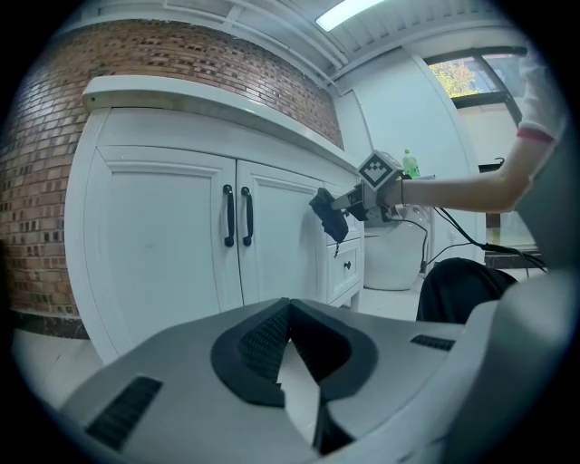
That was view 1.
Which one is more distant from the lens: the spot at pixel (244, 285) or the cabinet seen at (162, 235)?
the spot at pixel (244, 285)
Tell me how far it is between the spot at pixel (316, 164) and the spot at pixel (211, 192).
37.5 cm
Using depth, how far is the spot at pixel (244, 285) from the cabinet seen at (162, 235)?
20.3 cm
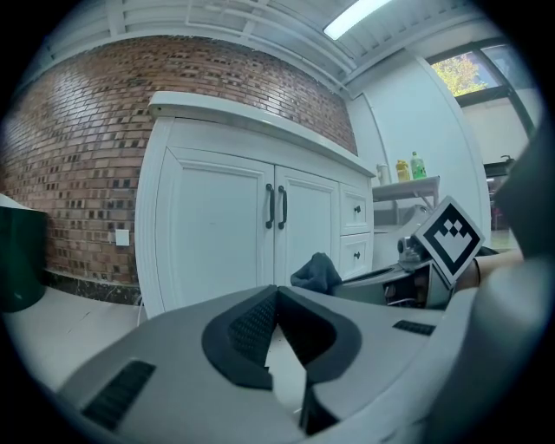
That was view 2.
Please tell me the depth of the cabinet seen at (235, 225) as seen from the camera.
35.1 cm
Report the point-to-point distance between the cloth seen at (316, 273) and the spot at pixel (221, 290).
28.8 cm
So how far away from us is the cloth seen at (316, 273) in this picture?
16.2 cm
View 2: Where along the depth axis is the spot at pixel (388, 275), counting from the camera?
11.9 cm
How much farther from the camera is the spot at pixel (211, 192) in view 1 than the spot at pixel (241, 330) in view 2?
20.0 cm
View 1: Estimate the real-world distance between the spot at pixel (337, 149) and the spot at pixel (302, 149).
20.1 cm
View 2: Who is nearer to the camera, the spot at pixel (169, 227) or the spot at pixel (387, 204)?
the spot at pixel (169, 227)
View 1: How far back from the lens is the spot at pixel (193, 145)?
22.6 cm
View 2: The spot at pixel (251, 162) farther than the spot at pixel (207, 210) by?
5.3 cm
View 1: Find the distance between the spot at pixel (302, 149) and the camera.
42.2 cm
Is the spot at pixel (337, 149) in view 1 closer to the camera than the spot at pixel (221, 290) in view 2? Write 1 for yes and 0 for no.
0
